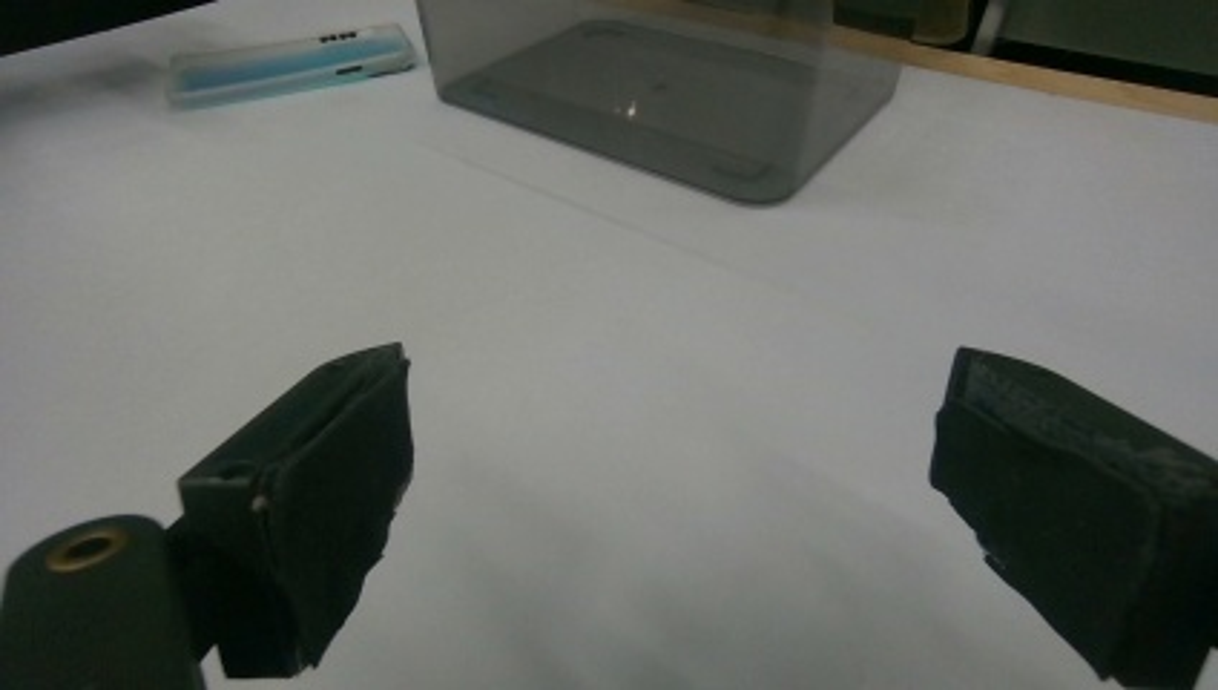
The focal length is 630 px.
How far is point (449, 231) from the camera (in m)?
0.268
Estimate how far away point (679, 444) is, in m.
0.186
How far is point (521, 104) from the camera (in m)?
0.320
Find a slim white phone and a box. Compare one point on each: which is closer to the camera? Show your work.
Slim white phone: pixel (222, 79), depth ≈ 38.4 cm
Box: pixel (716, 93), depth ≈ 24.8 cm
Comparison: 24.8 < 38.4
Closer to the camera: box
